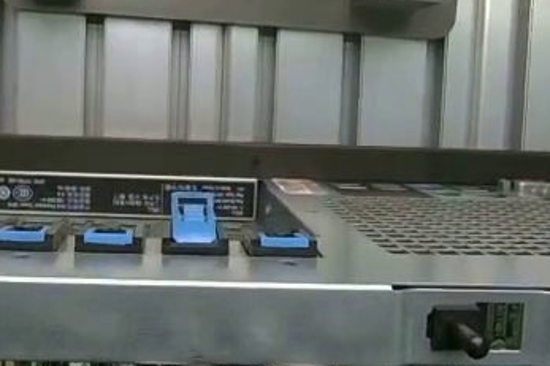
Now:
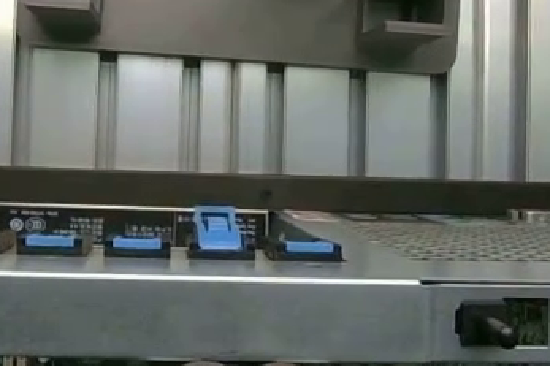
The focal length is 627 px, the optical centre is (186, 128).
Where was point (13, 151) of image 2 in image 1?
[0, 115]
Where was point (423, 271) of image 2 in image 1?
[399, 269]
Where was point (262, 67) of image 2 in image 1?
[253, 30]
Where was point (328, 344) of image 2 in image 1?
[302, 348]
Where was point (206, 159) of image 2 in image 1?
[196, 121]
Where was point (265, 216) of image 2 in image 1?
[254, 185]
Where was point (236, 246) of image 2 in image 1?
[211, 238]
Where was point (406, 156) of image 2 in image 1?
[400, 117]
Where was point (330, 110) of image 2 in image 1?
[323, 74]
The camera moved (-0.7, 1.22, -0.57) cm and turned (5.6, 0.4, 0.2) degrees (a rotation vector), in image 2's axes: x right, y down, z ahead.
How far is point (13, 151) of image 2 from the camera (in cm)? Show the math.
Match in image 1: (0, 115)
Lens distortion: small
With the camera's turn undone = (0, 115) rotated by (-5.6, -0.4, -0.2) degrees = (-5, 177)
Parallax in y = 177 - 151 = 26 px
Pixels from centre = 177 - 128 = 49 px
Depth = (focal length × move down - pixels from centre × move ahead) / parallax = (627 × 1.22 - 49 × (-0.57)) / 26 = (764.94 - (-27.93)) / 26 = 792.87 / 26 = 30.5 cm
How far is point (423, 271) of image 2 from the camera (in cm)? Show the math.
Match in image 1: (399, 269)
Lens distortion: small
With the camera's turn undone = (399, 269) rotated by (-5.6, -0.4, -0.2) degrees = (400, 334)
Parallax in y = 334 - 271 = 63 px
Pixels from centre = 334 - 128 = 206 px
Depth = (focal length × move down - pixels from centre × move ahead) / parallax = (627 × 1.22 - 206 × (-0.57)) / 63 = (764.94 - (-117.42)) / 63 = 882.36 / 63 = 14.0 cm
